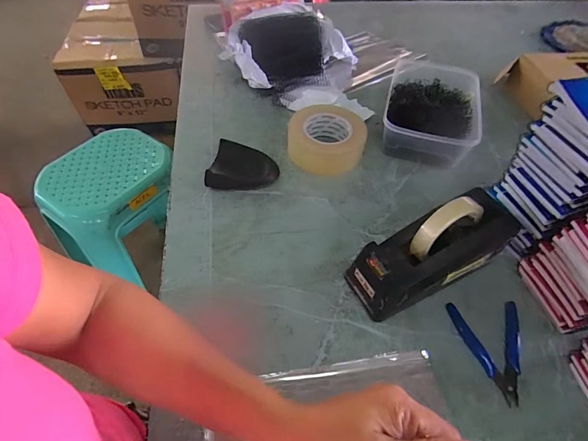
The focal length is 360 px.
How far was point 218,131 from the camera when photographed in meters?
0.678

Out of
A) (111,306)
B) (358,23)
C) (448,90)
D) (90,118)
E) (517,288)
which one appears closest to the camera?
(111,306)

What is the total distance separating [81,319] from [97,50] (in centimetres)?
188.4

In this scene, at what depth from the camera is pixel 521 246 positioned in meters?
0.509

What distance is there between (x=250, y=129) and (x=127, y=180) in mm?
467

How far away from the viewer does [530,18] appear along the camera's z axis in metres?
1.221

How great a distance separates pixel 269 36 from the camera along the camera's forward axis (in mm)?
767

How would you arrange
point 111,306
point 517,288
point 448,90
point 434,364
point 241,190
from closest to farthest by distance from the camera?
point 111,306 < point 434,364 < point 517,288 < point 241,190 < point 448,90

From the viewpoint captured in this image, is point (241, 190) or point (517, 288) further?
point (241, 190)

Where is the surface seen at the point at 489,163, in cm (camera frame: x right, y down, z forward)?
(34.8, -10.1, 63.8)

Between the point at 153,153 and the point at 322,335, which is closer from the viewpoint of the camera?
the point at 322,335

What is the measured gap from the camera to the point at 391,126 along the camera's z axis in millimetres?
600

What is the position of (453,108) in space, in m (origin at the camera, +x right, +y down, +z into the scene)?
(0.294, -0.206, 0.661)

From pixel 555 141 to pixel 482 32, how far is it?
1049mm

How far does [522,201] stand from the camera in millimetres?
502

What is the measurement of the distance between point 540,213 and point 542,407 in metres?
0.237

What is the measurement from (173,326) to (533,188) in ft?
1.528

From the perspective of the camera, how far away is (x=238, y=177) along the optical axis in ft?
1.852

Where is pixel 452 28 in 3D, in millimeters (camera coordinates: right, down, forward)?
(540, -655, 1220)

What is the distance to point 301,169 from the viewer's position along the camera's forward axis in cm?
61.3

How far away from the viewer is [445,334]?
0.445m

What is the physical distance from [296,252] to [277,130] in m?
0.260

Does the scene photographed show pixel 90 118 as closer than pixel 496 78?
No
